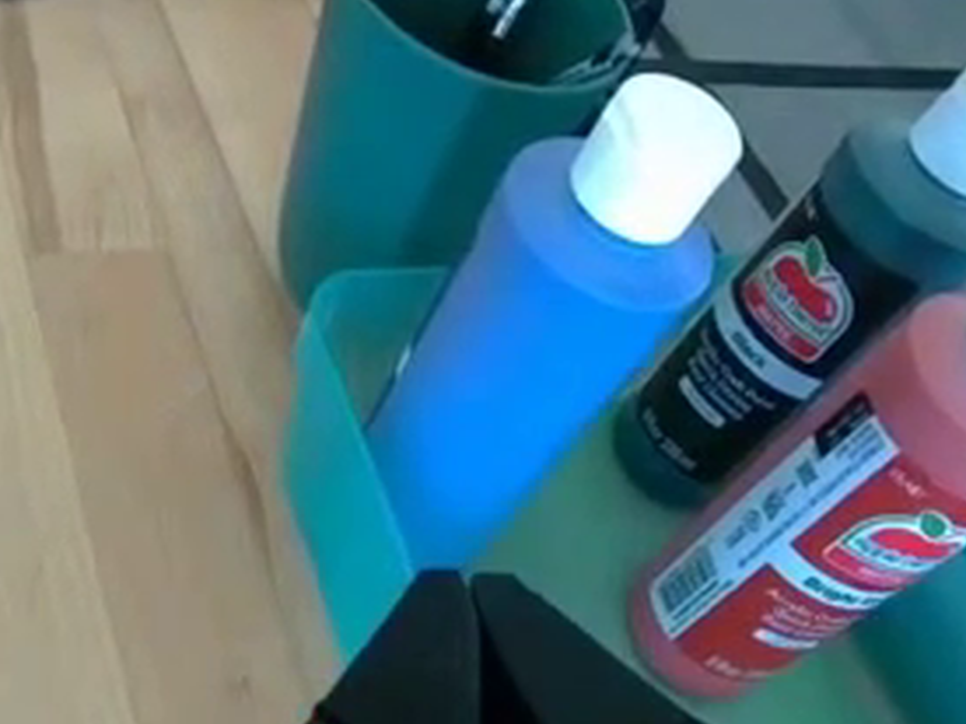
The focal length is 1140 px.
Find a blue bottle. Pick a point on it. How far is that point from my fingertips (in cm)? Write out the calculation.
Where the fingertips would meet: at (479, 623), depth ≈ 10.9 cm
Blue bottle: at (579, 281), depth ≈ 22.9 cm
Forward = object depth − fingertip depth = 22.9 − 10.9 = 12.0 cm
Right of the fingertips ≈ 3.2 cm
Down from the fingertips ≈ -4.9 cm
Total distance = √(forward² + right² + down²) = √(12.0² + 3.2² + (-4.9)²) = 13.4 cm
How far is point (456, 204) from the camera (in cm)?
32.0
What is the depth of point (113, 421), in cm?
33.8
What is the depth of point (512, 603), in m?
0.097
